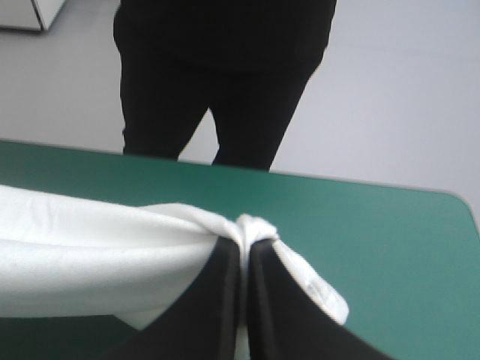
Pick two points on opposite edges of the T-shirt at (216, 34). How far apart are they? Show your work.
True size ~ 31.9 cm
Edge pixels: (140, 34), (328, 34)
Size in the image = 328 - 140 = 188 px
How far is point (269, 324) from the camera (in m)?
0.071
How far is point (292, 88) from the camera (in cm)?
73.2
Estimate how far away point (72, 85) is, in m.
1.867
